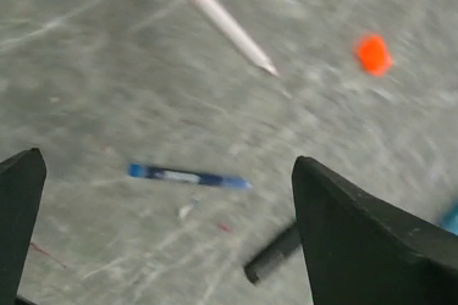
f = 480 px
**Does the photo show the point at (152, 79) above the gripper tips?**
Yes.

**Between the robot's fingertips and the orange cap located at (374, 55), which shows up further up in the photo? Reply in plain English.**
In the photo, the orange cap located at (374, 55) appears further up.

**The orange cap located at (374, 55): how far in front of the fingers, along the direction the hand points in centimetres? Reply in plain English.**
The remaining forward travel before the fingers are even with the orange cap located at (374, 55) is 26.7 cm.

